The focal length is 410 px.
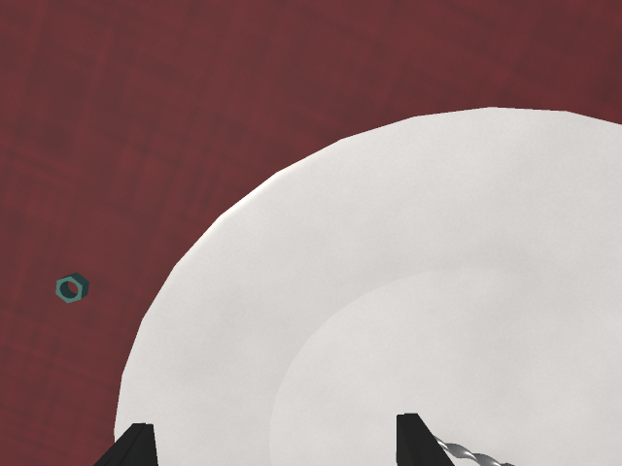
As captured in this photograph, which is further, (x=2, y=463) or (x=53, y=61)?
(x=2, y=463)

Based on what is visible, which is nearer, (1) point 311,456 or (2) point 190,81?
(2) point 190,81

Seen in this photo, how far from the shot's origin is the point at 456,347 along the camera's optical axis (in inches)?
6.24

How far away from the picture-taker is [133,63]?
14.2 centimetres

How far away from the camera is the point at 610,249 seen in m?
0.143

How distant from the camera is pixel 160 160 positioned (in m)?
0.149

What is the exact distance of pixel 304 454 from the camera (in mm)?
170

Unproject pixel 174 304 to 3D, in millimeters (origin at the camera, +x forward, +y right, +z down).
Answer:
(140, -47, 24)

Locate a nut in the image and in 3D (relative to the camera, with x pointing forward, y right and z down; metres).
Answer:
(65, 290), at (0.158, -0.095, 0.022)

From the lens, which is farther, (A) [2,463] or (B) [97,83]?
(A) [2,463]

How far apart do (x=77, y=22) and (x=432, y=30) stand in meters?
0.121

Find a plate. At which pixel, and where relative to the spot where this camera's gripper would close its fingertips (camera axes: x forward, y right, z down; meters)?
(400, 303), offset (0.053, 0.043, -0.026)

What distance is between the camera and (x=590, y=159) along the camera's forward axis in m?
0.129

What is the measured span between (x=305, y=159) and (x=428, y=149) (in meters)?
0.039

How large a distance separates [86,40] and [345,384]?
158 millimetres

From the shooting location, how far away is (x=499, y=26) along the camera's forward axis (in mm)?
138

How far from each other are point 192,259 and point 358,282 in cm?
6.0

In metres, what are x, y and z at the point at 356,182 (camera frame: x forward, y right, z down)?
(0.133, 0.015, -0.017)

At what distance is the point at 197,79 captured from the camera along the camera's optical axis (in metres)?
0.143
